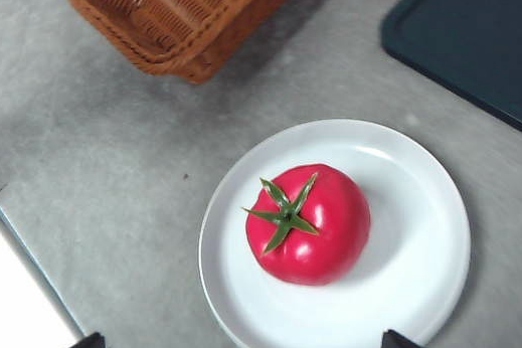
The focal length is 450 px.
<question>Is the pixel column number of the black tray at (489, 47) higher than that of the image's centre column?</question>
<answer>Yes</answer>
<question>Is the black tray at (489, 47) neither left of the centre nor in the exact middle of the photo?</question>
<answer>Yes</answer>
